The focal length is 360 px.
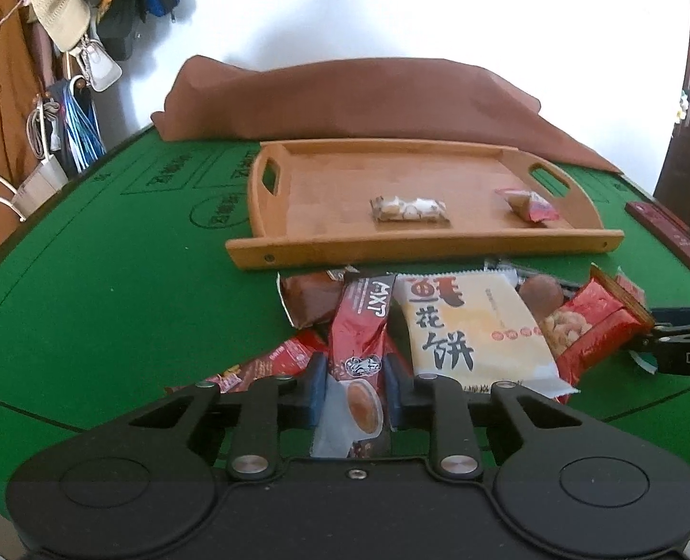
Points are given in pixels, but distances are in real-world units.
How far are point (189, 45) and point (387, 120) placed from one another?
809 millimetres

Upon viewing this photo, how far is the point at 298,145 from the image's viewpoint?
0.463m

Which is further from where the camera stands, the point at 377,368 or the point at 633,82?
the point at 633,82

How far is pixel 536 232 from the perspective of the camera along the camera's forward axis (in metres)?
0.281

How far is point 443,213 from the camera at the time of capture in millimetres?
322

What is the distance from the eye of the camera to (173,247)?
1.016 ft

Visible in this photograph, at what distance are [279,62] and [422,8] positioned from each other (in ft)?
1.496

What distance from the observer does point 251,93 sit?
52.1 centimetres

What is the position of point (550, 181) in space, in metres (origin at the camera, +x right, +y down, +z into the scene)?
(0.302, -0.145, 0.450)

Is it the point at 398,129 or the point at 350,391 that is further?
the point at 398,129

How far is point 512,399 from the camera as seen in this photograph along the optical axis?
0.084 m

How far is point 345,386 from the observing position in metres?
0.140

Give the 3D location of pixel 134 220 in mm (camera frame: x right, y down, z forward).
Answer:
(-241, -68, 354)

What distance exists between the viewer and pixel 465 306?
0.680 ft

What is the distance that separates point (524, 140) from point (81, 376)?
0.697m

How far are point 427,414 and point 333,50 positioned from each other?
107.3 centimetres

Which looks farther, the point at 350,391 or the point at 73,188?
the point at 73,188

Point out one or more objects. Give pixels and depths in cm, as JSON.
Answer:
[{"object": "coffee sachet", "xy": [359, 337], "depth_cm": 16.2}]
